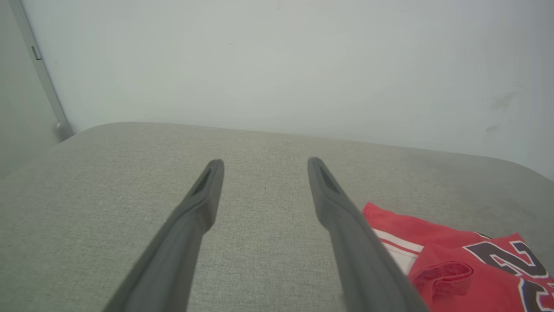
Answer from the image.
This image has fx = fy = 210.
- I want to know how far the surface at [396, 142] is from the camera. Reply in plain English.
- Approximately 0.710 metres.
- For this photo, is the surface at [400, 184] or the surface at [299, 256] closer to the camera? Reply in plain English.
- Should be the surface at [299, 256].
- Depth-wise, which is further back, the surface at [123, 100] or the surface at [129, 226]? Reply in plain English.
- That would be the surface at [123, 100].
- What's the camera depth reading for the surface at [78, 199]? Reply in plain English.
- Maybe 0.265 metres.
- How far does the camera sit from the surface at [265, 86]? Reply in plain English.
- Depth: 0.621 metres.
- What's the as-the-crow-flies distance from the surface at [396, 142] to the surface at [299, 256]? Reply in plain English.
- Roughly 0.627 metres in a straight line.
- Please compute the straight-line distance between the surface at [123, 100] and the surface at [400, 184]. Reply in plain English.
- Approximately 0.779 metres.
